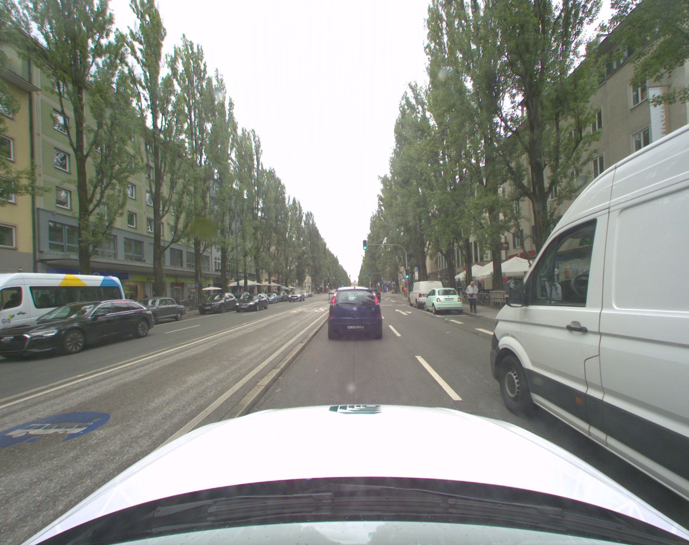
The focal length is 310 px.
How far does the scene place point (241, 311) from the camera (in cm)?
2641

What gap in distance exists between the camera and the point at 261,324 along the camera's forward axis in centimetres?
1345

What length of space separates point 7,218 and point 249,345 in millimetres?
23641

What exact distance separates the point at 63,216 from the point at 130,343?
21.1 meters

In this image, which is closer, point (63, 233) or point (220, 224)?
point (63, 233)

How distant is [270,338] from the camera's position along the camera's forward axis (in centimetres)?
920

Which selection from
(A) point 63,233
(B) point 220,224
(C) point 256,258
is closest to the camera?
(A) point 63,233

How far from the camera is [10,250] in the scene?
20942 millimetres

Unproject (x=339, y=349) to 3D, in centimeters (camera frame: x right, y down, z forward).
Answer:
(-11, 192, 786)

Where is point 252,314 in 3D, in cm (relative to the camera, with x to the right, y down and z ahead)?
(-647, 295, 2237)

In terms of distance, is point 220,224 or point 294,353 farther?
point 220,224

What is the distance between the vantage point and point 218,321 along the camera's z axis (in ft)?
58.3

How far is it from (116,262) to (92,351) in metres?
21.7

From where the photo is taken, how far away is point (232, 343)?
8.51 m

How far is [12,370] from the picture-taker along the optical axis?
716 cm

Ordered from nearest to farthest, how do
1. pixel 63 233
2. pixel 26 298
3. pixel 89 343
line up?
pixel 89 343 → pixel 26 298 → pixel 63 233

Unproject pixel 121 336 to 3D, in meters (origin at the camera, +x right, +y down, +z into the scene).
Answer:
(-7.64, 2.18, 10.92)

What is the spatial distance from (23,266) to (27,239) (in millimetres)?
1935

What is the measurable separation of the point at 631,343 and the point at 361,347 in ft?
21.2

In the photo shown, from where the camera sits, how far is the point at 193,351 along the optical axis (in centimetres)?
767

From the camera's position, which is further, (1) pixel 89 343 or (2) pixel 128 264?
(2) pixel 128 264

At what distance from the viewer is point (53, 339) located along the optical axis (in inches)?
347

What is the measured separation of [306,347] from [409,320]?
7488 mm
